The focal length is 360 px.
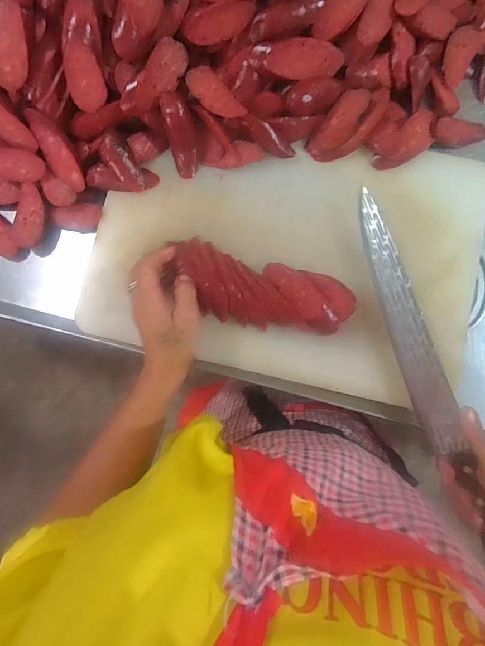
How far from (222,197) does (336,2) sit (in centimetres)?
22.7

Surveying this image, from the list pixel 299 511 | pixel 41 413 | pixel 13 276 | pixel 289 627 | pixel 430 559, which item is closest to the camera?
pixel 289 627

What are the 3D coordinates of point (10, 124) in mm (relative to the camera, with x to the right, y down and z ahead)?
(-264, -229, 397)

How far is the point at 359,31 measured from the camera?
356mm

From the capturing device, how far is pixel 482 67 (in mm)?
413

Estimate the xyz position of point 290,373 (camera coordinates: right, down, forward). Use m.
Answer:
(0.054, 0.053, 0.411)

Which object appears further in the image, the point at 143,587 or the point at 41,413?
the point at 41,413

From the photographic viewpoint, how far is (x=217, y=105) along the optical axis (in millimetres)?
375

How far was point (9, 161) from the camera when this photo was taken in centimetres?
42.0

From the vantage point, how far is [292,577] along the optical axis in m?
0.203

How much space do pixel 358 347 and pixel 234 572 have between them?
262mm

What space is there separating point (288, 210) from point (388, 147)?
131mm

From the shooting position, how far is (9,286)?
456 mm

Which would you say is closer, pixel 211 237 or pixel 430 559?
pixel 430 559

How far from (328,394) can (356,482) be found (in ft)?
0.437

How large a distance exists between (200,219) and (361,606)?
366 mm

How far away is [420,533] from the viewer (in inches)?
9.52

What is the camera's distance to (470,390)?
0.428 meters

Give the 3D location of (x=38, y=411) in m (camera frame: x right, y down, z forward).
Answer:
(-0.658, 0.273, 1.225)

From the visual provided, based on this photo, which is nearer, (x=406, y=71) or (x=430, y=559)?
(x=430, y=559)

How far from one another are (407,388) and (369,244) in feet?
0.520

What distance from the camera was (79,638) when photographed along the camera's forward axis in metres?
0.180

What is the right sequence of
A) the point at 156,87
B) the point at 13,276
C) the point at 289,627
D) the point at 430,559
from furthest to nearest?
the point at 13,276
the point at 156,87
the point at 430,559
the point at 289,627
